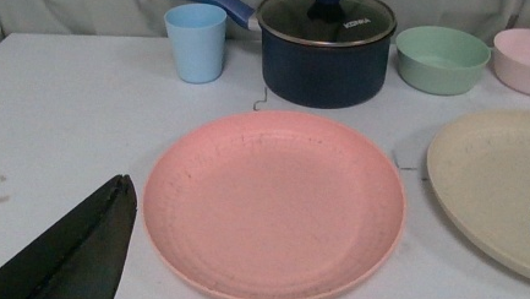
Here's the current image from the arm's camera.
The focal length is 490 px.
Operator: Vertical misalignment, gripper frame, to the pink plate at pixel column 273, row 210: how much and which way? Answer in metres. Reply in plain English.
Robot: It's 0.253 m down.
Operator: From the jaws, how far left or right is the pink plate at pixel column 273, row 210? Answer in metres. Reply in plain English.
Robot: Around 0.014 m to the left.
